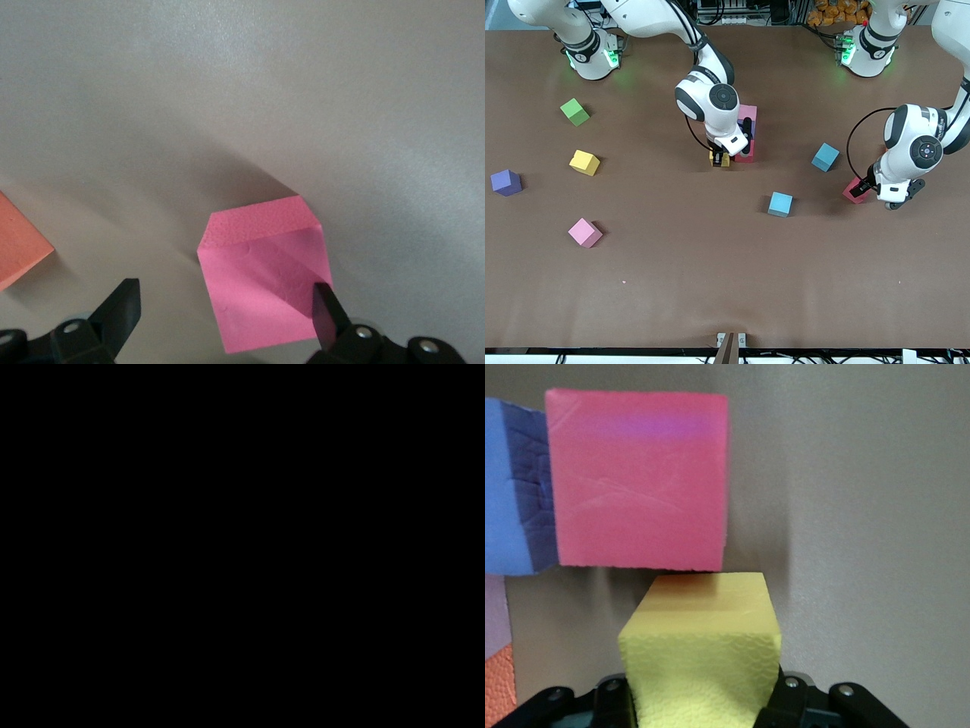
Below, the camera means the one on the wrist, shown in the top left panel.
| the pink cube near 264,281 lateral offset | 0.8 in right |
